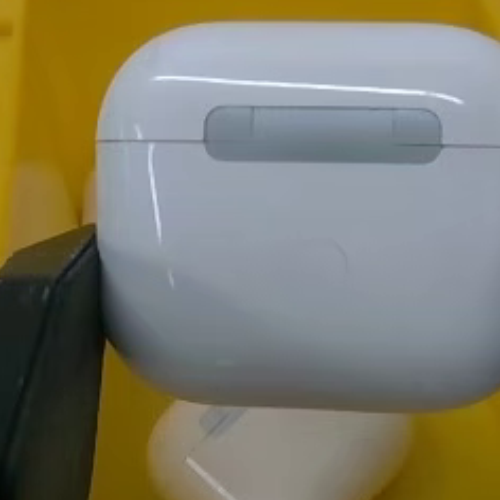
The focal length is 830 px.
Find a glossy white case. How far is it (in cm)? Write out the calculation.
Position in the image: (272, 280)
Opposite edges: (324, 24), (324, 407)
Size in the image = 407 − 24 = 383 px
Actual size ≈ 4.3 cm
Depth = focal length × actual size / size in the image = 830 × 4.3 / 383 = 9.3 cm
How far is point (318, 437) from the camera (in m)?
0.161
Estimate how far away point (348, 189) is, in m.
0.088
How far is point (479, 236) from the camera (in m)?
0.087
